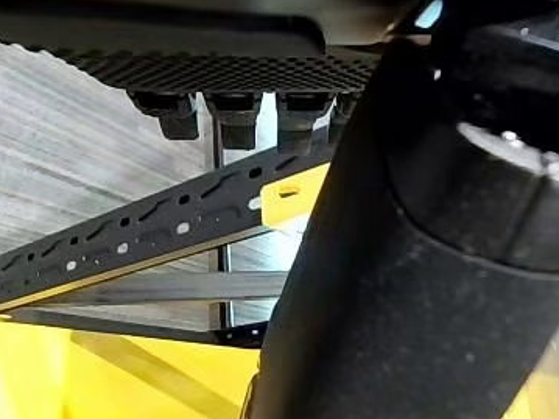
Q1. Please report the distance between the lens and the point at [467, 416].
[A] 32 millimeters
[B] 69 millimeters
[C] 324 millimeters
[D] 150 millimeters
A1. B

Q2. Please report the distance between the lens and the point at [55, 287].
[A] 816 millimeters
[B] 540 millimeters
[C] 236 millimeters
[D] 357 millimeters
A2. D

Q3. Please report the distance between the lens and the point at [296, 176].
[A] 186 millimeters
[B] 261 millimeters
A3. B

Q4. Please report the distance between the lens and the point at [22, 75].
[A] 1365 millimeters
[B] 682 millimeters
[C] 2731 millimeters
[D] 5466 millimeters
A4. B

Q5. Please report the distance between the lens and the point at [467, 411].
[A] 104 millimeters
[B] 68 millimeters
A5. B

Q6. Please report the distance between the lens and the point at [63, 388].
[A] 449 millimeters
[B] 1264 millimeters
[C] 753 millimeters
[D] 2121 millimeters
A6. A

